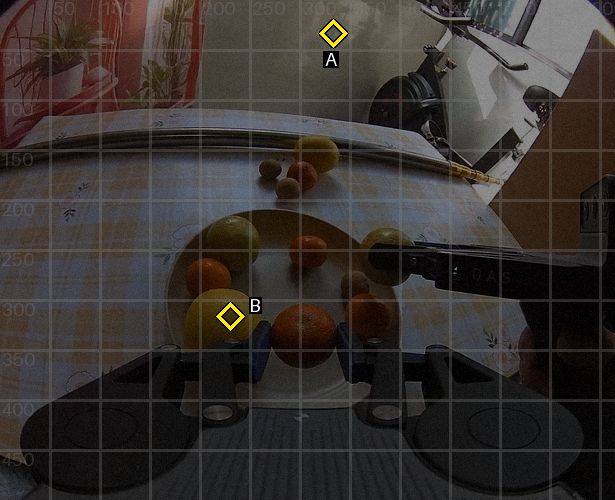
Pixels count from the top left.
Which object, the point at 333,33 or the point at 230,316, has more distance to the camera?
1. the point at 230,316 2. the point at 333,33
2.
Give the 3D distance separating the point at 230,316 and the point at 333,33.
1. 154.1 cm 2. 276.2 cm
1.
